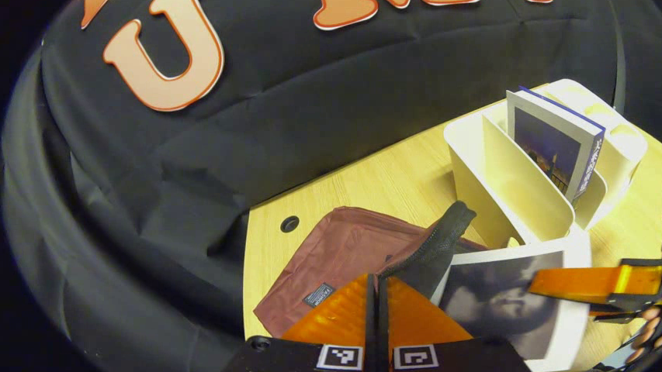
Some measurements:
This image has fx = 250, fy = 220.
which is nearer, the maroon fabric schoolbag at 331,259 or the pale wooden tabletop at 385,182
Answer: the maroon fabric schoolbag
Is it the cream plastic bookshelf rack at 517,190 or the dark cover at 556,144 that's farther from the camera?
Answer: the cream plastic bookshelf rack
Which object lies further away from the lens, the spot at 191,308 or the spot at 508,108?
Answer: the spot at 191,308
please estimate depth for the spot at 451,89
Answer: 20.2 inches
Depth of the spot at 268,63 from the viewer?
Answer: 16.1 inches
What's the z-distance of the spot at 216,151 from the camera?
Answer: 22.4 inches
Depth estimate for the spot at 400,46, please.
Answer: 16.2 inches
